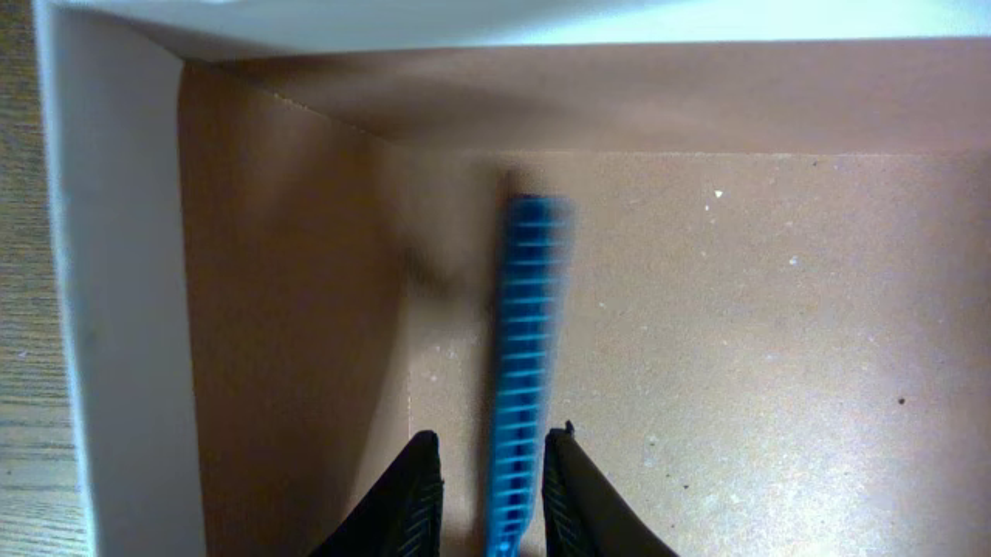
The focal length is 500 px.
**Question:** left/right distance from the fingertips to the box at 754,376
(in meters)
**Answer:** Close to 0.065 m right.

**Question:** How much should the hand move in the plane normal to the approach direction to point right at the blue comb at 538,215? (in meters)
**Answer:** Shift 0.011 m right and 0.031 m up.

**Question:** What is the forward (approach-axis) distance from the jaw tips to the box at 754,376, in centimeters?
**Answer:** Close to 3.0 cm.

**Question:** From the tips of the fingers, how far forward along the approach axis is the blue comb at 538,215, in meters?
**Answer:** Still 0.048 m.

